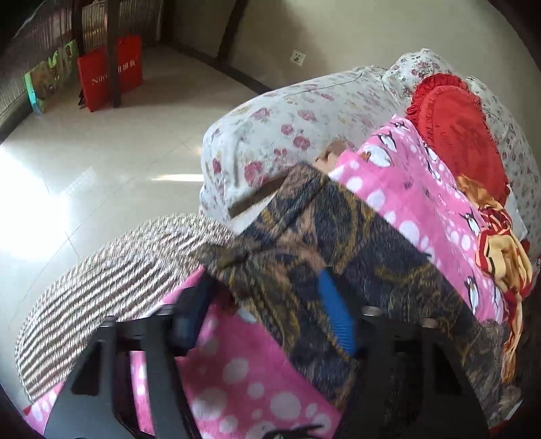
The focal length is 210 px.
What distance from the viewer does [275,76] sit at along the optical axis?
40.69 inches

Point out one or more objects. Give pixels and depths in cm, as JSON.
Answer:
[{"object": "flowered sheet", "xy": [287, 118], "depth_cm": 22.5}, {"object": "striped cover", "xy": [101, 280], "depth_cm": 9.6}]

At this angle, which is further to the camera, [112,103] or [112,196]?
[112,103]

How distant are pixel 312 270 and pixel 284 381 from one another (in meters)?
0.063

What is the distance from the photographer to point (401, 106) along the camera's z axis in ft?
1.477

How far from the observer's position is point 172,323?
6.8cm

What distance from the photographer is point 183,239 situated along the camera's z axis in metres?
0.126

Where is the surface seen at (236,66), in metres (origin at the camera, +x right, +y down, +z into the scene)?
(-0.203, -1.022, 1.087)

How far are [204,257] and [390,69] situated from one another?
797 millimetres

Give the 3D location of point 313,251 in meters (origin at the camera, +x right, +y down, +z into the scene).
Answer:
(0.028, 0.019, 0.123)

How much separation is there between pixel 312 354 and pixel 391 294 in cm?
6.1

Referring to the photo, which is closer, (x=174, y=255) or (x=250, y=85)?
(x=174, y=255)

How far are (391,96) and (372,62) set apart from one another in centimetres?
46.1

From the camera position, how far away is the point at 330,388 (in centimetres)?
7.4

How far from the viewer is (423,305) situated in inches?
3.82

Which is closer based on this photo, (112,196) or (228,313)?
(228,313)

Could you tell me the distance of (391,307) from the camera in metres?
0.101

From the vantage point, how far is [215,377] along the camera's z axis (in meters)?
0.076
